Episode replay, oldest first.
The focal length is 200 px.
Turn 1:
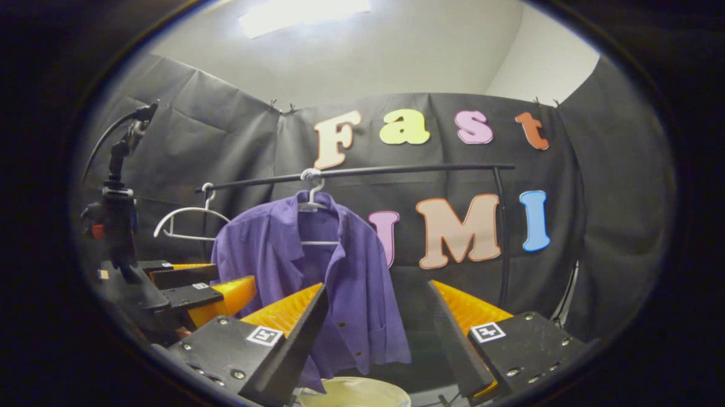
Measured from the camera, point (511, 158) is 70.4 centimeters away.
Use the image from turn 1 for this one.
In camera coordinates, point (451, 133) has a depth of 81.3 centimeters.
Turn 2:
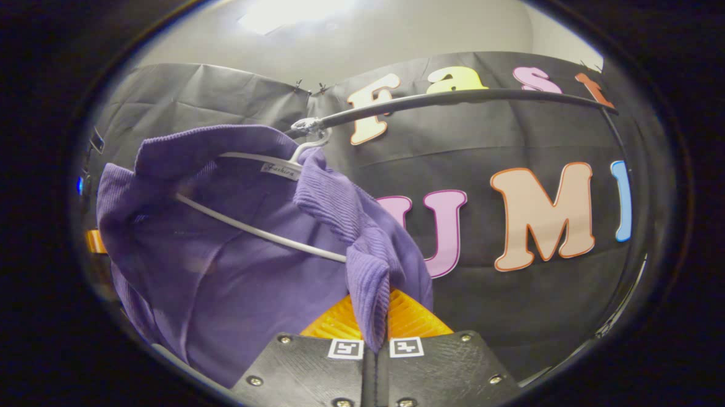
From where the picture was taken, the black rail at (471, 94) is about 17.5 centimeters away.
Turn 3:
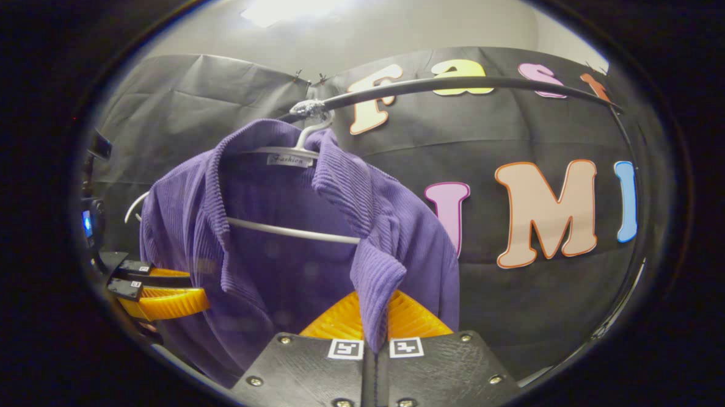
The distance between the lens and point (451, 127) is 49.4 centimeters.
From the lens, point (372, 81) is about 67.8 centimeters away.
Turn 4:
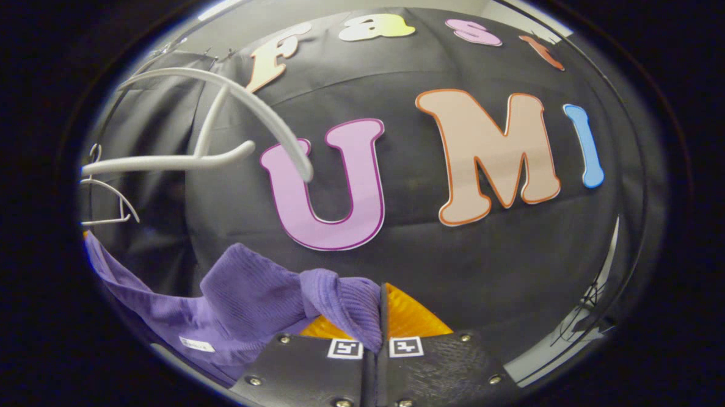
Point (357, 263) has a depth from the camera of 37.4 centimeters.
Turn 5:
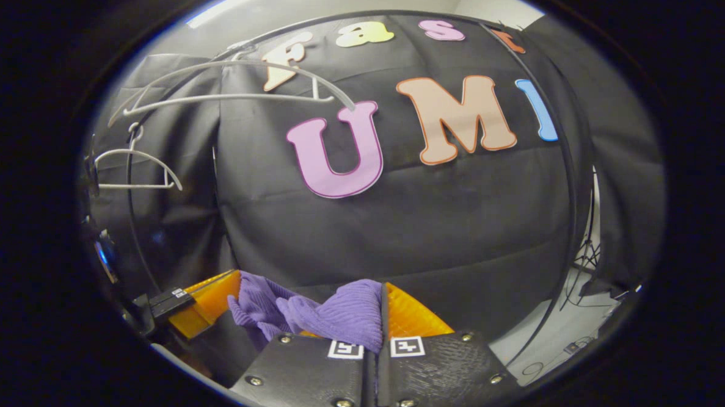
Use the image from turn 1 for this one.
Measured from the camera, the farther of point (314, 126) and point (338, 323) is point (314, 126).
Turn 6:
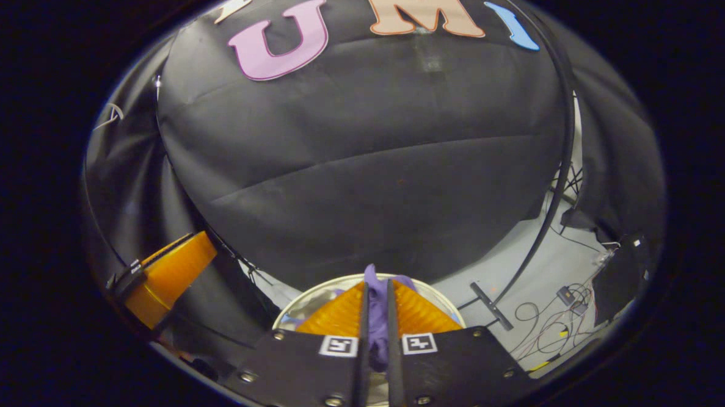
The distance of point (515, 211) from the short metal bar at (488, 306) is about 53.7 centimeters.
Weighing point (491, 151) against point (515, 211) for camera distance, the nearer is point (491, 151).
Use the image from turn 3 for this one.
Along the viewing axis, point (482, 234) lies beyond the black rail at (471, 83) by 26.1 centimeters.
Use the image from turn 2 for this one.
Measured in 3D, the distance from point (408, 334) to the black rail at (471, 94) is 26.8 centimeters.
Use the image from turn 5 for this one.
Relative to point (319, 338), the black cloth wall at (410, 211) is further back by 46.0 centimeters.
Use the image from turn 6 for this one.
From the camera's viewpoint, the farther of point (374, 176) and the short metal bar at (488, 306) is the short metal bar at (488, 306).
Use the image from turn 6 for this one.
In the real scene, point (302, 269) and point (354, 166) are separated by 44.5 centimeters, point to point.
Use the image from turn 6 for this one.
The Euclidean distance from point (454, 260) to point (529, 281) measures 55.0 centimeters.
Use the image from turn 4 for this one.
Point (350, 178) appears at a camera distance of 37.4 centimeters.
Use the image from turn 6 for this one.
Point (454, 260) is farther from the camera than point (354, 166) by 25.4 centimeters.
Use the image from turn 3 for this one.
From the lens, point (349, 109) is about 71.2 centimeters away.
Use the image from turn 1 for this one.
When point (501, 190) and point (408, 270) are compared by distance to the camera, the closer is point (501, 190).
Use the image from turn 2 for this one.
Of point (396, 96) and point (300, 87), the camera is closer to point (396, 96).
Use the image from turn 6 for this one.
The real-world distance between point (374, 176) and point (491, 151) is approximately 35.6 centimeters.
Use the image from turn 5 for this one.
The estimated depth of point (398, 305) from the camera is 10.1 centimeters.
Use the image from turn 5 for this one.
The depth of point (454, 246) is 50.9 centimeters.
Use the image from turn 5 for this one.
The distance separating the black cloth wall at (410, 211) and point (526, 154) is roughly 45.2 centimeters.
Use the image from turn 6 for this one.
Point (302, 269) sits 63.4 centimeters from the camera.
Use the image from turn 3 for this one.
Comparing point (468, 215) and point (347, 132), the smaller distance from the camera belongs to point (468, 215).
